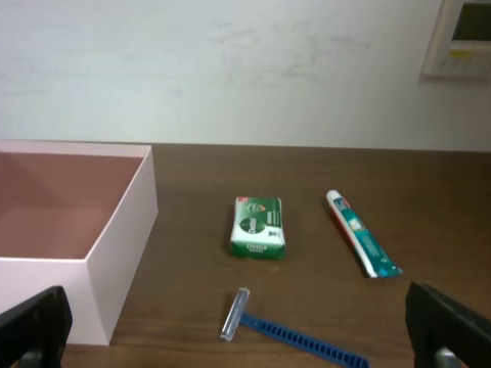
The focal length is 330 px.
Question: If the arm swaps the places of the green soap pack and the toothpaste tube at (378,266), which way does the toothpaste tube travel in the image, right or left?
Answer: Left

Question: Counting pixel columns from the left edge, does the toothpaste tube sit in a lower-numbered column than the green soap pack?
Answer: No

